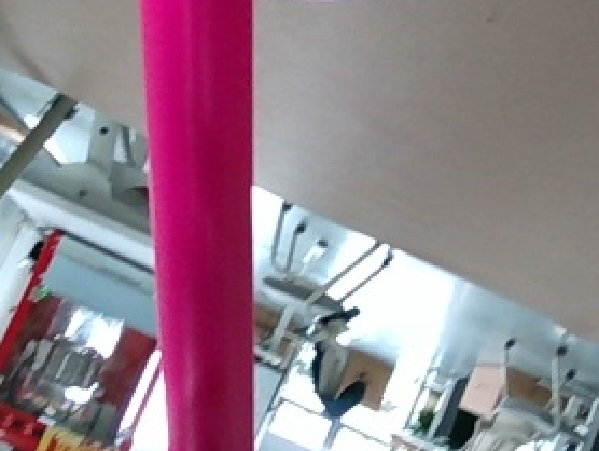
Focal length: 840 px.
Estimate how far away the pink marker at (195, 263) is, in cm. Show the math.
Physical span: about 1.3 cm
Endpoints: (155, 265), (252, 262)
Span in the image = sqrt((252 - 155)^2 + (265 - 262)^2) = 97 px
Distance from the camera = focal length * physical span / span in the image = 840 * 1.3 / 97 = 11.3 cm
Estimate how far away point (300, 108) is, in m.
0.56
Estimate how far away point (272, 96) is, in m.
0.56
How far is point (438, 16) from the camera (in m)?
0.36
